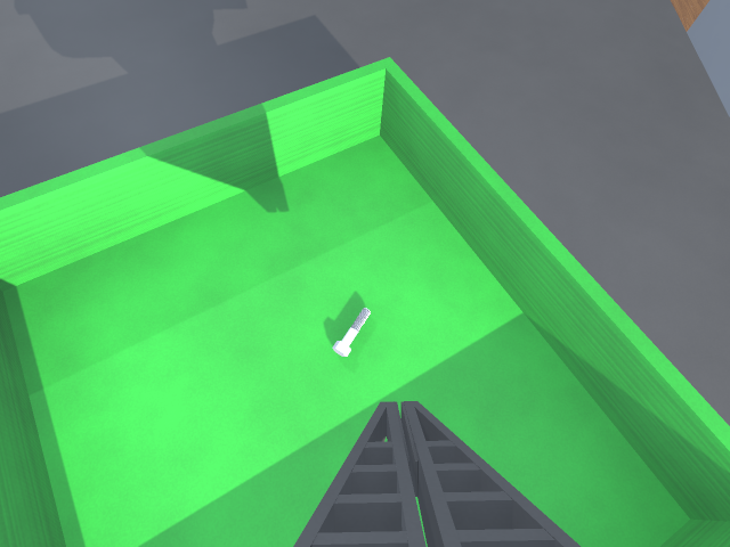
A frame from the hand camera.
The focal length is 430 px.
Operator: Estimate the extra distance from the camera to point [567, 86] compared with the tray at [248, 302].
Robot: 7.9 cm
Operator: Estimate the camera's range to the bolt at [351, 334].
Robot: 18.0 cm
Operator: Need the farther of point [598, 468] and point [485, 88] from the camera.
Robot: point [485, 88]
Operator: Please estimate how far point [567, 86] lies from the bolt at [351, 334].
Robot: 21.3 cm
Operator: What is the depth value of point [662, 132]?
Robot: 25.4 cm
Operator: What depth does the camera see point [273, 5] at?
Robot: 29.6 cm
